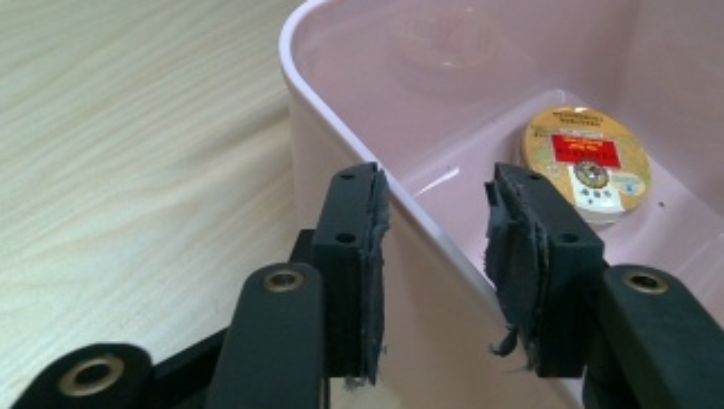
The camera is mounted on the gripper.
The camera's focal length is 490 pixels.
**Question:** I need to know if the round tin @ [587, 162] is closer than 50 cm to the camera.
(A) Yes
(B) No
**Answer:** A

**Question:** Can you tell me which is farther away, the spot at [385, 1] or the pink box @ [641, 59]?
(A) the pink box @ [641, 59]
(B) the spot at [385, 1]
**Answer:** A

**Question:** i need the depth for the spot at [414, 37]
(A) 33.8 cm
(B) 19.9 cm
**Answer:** B

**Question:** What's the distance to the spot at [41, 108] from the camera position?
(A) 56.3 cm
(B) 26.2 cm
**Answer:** B

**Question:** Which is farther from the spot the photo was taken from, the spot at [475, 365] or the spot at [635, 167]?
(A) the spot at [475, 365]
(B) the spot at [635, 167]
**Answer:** B

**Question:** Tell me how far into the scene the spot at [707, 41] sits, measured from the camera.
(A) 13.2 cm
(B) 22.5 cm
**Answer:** B

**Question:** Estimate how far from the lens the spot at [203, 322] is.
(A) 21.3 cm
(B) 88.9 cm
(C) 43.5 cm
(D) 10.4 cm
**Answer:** A

